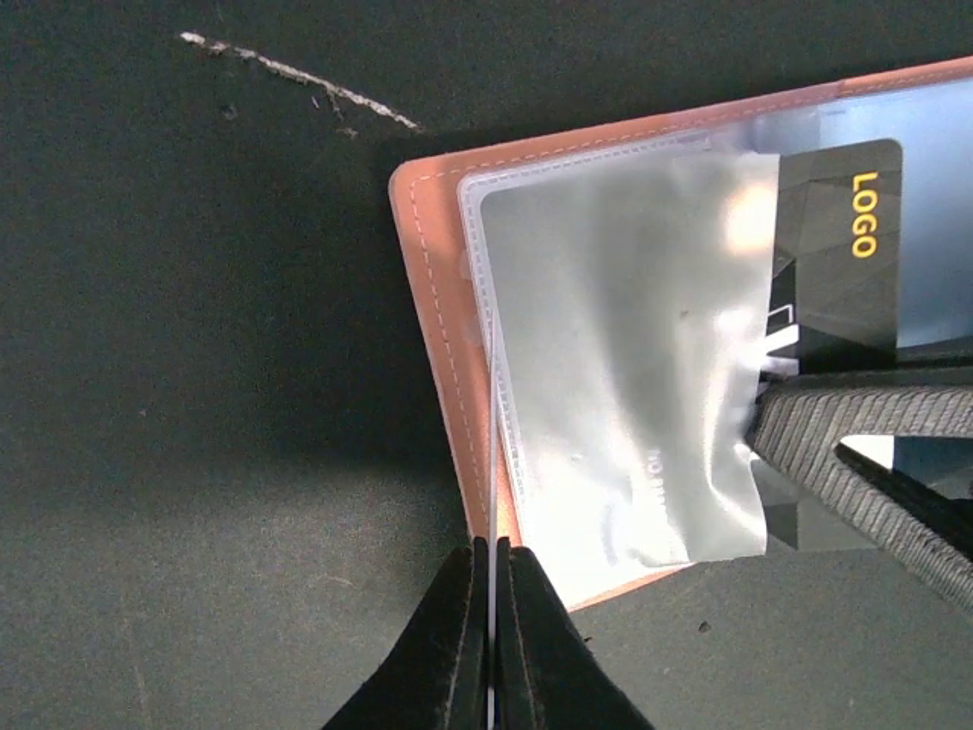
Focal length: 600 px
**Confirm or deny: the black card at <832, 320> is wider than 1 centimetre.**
Yes.

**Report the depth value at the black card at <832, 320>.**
About 12.2 centimetres.

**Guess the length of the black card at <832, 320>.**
around 4.4 centimetres

